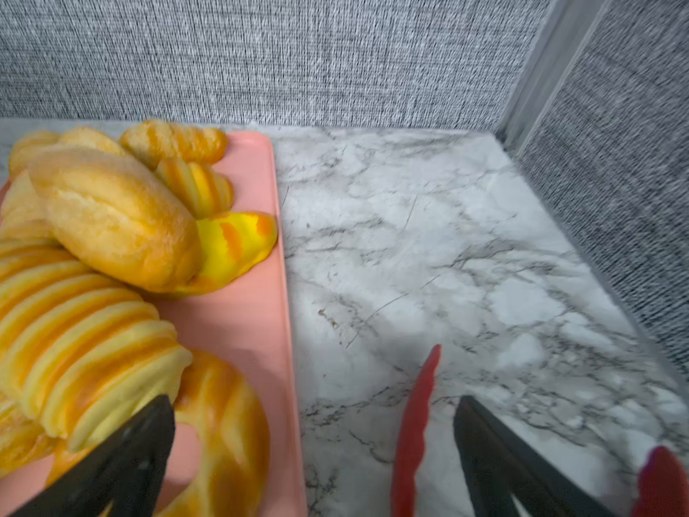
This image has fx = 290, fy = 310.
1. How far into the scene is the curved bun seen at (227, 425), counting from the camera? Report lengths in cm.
Roughly 14.5 cm
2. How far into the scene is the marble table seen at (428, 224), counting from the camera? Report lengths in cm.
Roughly 29.5 cm
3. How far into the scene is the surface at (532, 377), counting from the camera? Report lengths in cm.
Roughly 21.2 cm
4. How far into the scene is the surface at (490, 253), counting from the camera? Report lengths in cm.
Roughly 27.9 cm
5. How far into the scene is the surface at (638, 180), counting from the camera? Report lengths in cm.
Roughly 31.9 cm
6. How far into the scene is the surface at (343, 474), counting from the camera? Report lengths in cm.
Roughly 16.4 cm
